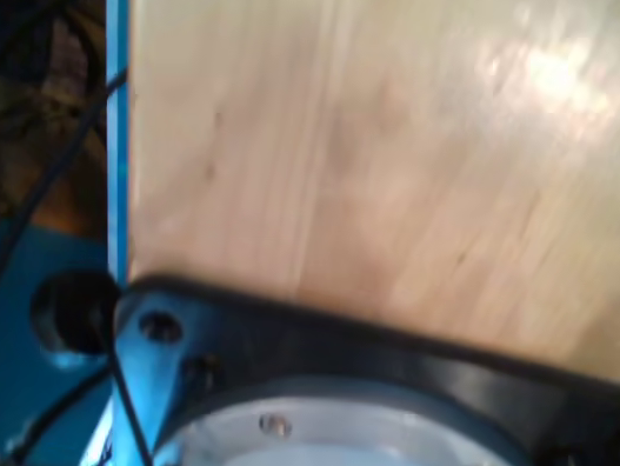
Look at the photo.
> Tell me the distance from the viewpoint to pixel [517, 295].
16.6 centimetres
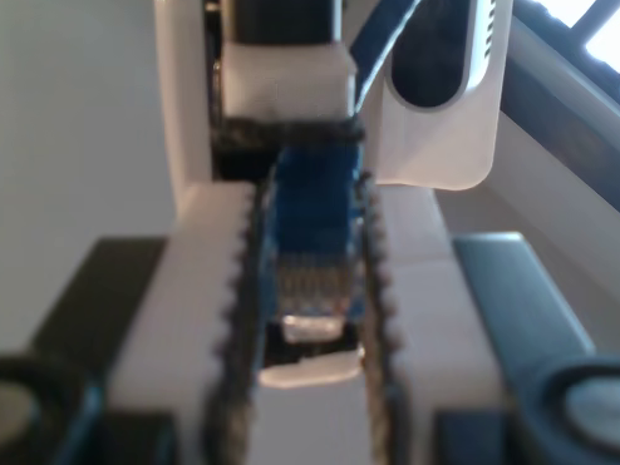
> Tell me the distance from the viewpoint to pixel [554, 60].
300.5 centimetres
